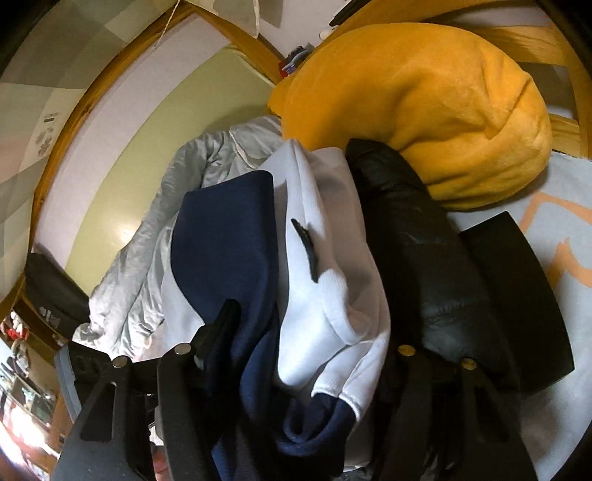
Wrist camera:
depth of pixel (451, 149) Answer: around 0.115 m
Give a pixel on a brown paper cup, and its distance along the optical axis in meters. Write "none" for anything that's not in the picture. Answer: none
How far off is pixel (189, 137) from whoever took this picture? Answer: around 0.768 m
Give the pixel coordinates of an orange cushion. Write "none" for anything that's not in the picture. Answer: (426, 110)
